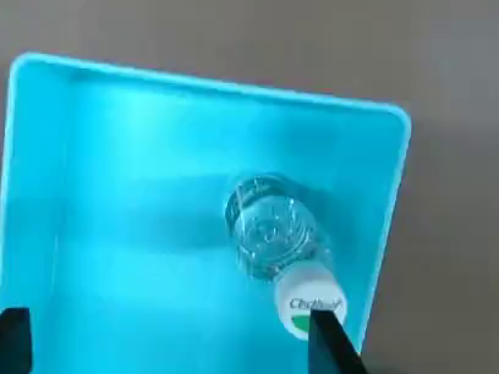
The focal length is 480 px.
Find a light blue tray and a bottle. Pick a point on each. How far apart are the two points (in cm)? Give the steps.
Light blue tray: at (164, 348), depth ≈ 41.4 cm
Bottle: at (281, 242), depth ≈ 29.3 cm
Offset in the image plane ≈ 13.9 cm
Depth offset = 41.4 − 29.3 = 12.1 cm
Straight-line distance = √(offset in the image plane² + depth offset²) = √(13.9² + 12.1²) = 18.4 cm
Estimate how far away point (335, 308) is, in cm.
22.0
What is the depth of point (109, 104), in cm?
37.9
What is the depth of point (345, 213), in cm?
35.6
